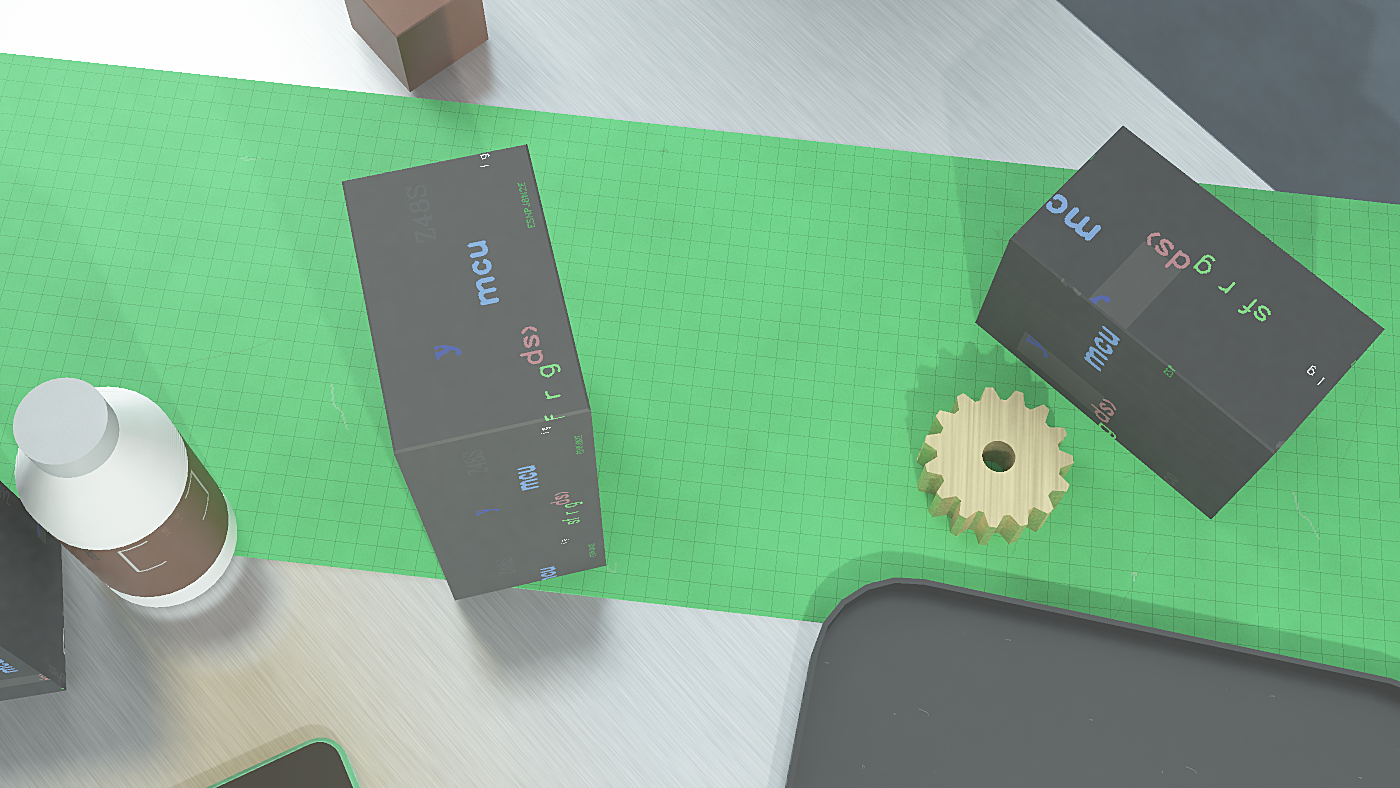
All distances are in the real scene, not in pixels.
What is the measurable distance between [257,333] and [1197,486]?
38.2cm

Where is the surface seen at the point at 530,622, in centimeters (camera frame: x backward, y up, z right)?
(-66.7, -8.8, -6.5)

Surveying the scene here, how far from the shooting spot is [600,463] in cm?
69.0

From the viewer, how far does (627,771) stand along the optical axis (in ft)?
2.120

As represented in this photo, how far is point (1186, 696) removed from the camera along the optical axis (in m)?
0.657

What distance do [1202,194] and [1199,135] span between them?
11.1 cm

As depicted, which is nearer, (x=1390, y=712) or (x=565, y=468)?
(x=565, y=468)

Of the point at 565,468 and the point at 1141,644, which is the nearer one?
the point at 565,468

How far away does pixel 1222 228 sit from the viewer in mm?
648

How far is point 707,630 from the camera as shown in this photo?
2.188ft

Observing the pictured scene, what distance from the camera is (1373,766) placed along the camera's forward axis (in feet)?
2.129

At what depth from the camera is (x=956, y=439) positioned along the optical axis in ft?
2.206

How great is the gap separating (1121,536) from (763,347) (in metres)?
0.162

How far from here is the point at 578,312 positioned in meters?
0.715

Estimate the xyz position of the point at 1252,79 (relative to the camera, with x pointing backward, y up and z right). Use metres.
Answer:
(-1.067, 0.194, 0.341)

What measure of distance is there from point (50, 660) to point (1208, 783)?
43.2cm

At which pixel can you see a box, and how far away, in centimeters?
(479, 368), 52.3 centimeters
